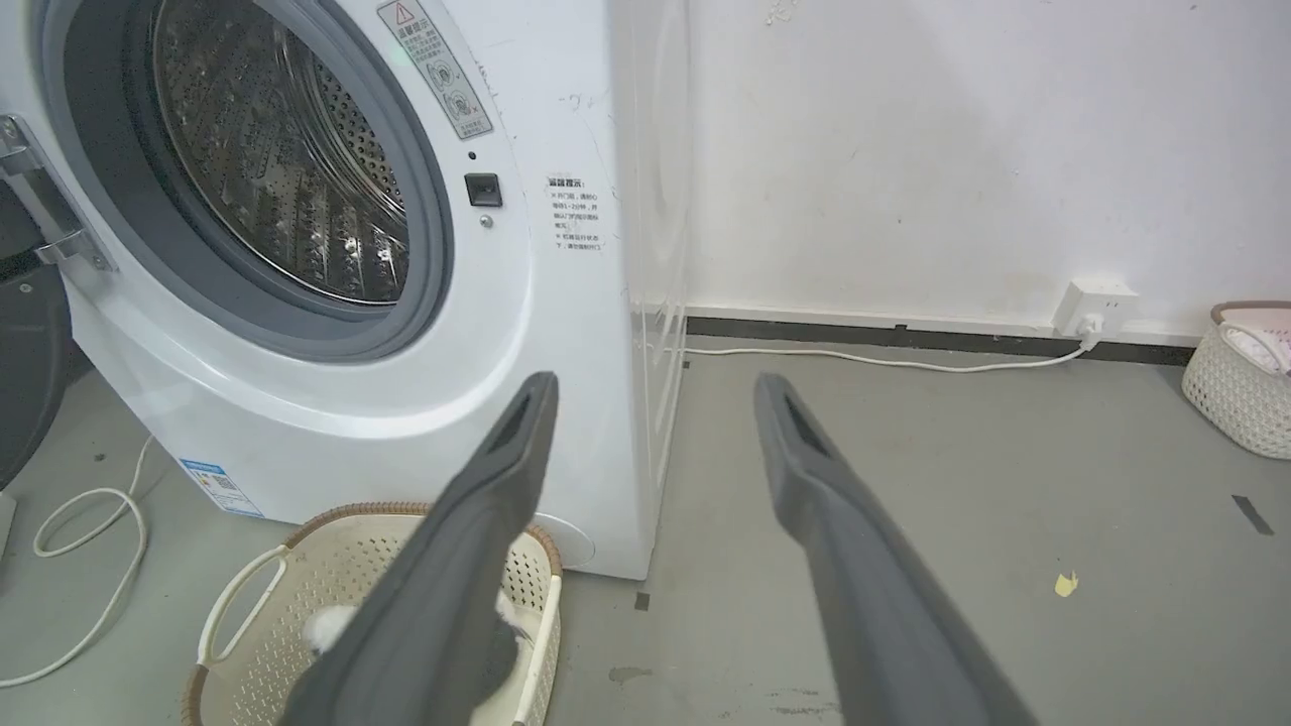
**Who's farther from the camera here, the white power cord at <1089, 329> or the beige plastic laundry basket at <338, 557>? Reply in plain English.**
The white power cord is more distant.

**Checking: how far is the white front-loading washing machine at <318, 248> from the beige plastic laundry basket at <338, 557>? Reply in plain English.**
approx 360 mm

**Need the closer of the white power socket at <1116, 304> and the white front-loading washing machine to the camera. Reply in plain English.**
The white front-loading washing machine is nearer.

